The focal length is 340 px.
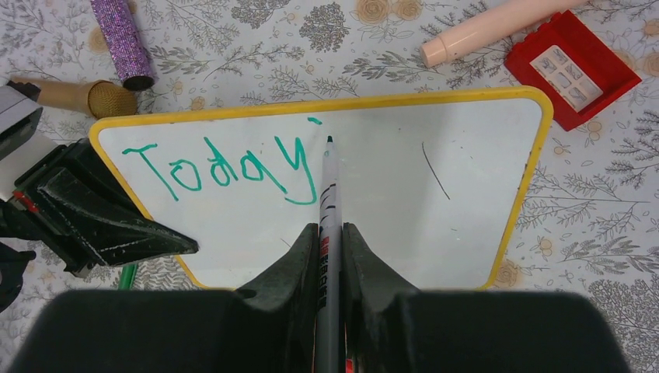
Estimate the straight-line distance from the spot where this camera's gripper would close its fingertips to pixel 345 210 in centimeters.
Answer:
11.4

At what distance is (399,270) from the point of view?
30.9 centimetres

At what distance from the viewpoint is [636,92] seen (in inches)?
13.25

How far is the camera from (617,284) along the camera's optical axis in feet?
1.055

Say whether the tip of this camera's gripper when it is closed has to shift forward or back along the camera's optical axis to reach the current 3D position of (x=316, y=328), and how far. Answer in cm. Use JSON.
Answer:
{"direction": "back", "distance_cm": 4.9}

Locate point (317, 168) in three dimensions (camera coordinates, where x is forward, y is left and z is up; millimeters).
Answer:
(235, 11, 15)

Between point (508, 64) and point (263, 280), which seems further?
point (508, 64)

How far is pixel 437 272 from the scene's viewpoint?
0.311m

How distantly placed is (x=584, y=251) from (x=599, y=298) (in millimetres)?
47

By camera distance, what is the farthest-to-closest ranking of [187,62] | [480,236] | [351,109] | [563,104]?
[187,62] → [563,104] → [480,236] → [351,109]

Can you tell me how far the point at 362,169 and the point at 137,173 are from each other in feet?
0.554

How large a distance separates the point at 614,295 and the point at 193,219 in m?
0.399

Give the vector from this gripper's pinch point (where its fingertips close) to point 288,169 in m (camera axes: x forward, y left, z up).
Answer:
(0.088, 0.030, 0.033)

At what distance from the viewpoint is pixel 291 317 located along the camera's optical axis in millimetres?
59

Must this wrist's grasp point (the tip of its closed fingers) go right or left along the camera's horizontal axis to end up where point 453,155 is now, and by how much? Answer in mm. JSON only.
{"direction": "right", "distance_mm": 82}

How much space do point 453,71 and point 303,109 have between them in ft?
0.771

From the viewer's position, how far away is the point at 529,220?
0.340m

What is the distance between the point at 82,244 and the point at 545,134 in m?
0.356

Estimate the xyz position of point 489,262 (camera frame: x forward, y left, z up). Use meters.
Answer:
(0.295, -0.139, -0.064)

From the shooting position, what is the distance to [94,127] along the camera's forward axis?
225 millimetres

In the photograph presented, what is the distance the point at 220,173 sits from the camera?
0.805 feet

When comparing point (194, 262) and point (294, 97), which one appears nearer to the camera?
point (194, 262)

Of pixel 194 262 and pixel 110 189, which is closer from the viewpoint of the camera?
pixel 110 189

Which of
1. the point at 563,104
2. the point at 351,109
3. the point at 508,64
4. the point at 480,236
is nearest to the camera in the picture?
the point at 351,109

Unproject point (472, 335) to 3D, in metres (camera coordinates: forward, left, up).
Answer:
(0.031, -0.013, -0.014)

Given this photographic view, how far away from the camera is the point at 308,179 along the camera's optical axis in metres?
0.242

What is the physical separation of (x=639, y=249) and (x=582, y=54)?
0.203 metres
